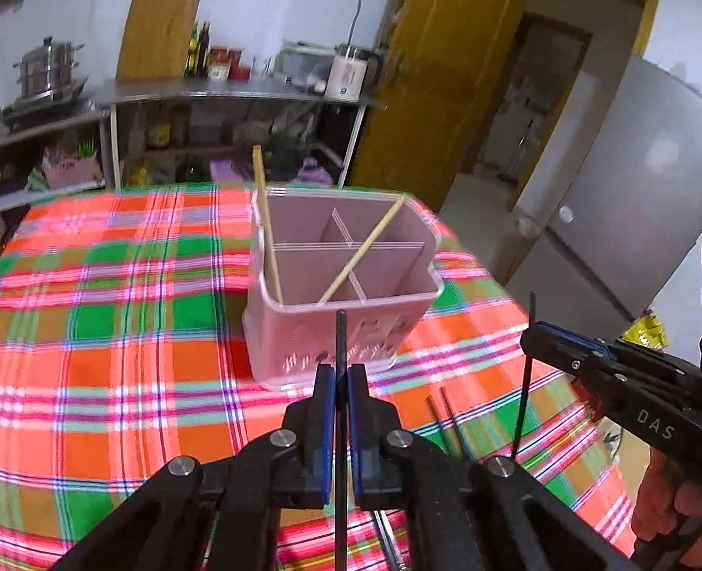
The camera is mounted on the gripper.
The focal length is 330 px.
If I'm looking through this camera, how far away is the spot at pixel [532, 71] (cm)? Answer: 266.1 centimetres
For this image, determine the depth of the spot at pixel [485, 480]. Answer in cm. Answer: 6.2 centimetres
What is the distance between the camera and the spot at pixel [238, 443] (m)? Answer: 0.229 metres
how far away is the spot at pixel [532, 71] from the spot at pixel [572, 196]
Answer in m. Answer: 2.990 metres
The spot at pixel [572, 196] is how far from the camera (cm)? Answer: 92.0 centimetres
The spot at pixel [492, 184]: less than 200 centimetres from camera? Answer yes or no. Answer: no
